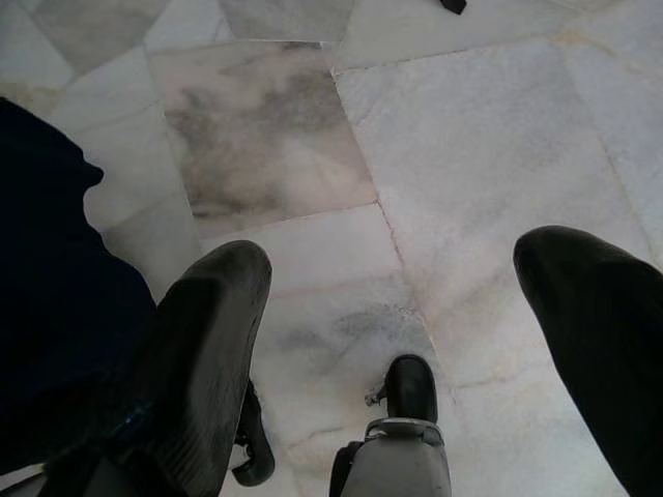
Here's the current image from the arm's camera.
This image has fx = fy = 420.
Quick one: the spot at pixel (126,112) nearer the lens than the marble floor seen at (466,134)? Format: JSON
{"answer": false}
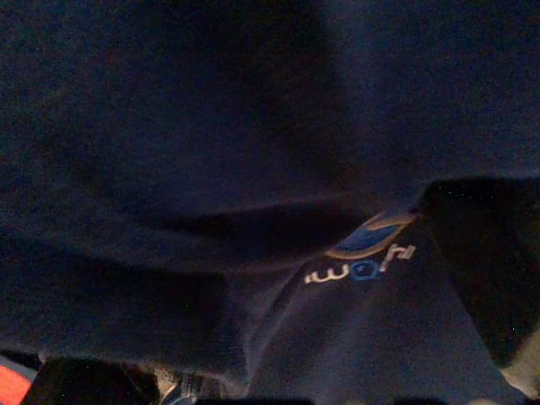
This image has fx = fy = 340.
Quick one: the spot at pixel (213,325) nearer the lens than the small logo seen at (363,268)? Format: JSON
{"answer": true}
